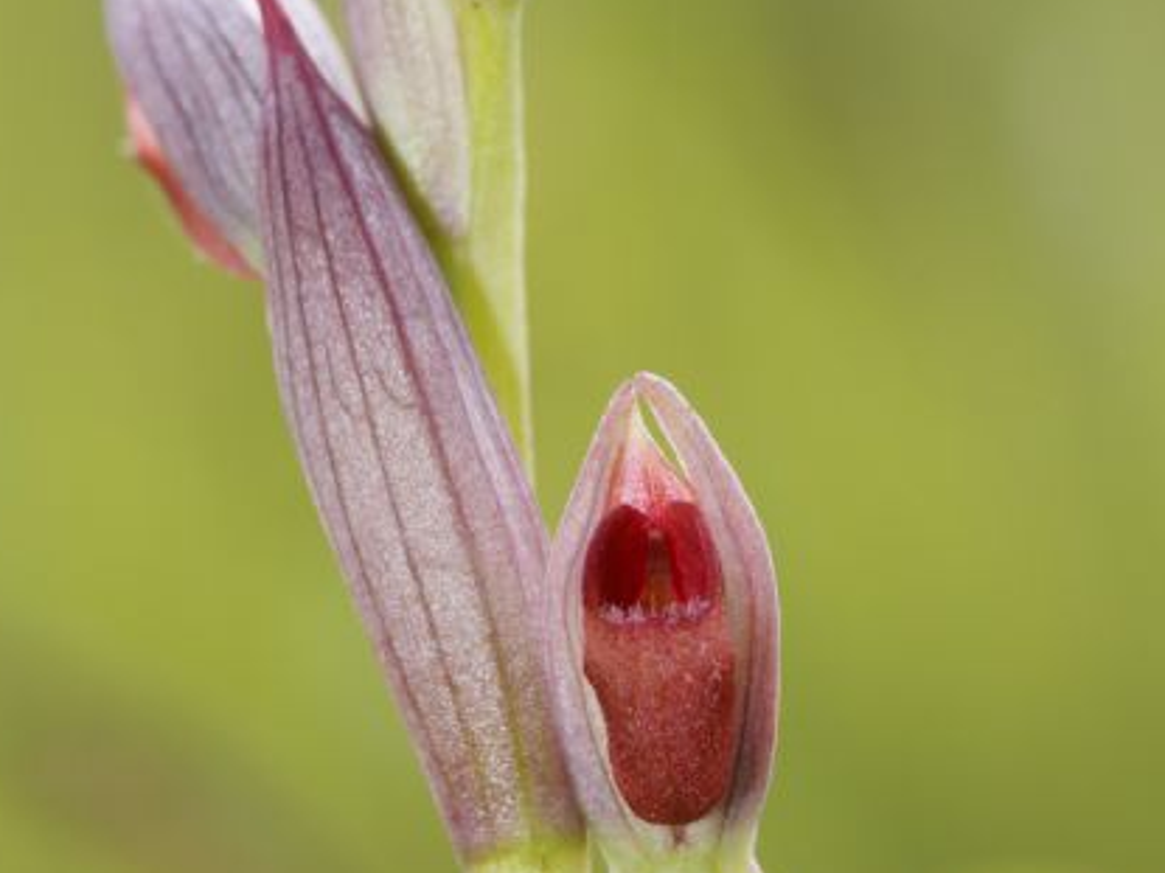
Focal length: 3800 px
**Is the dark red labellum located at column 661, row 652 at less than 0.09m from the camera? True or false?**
False

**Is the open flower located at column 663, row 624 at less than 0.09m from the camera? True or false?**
False

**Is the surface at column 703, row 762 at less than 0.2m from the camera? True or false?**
True

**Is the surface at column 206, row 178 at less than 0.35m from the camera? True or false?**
True

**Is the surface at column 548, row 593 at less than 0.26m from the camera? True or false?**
True

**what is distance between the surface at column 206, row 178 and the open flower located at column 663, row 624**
2.9cm

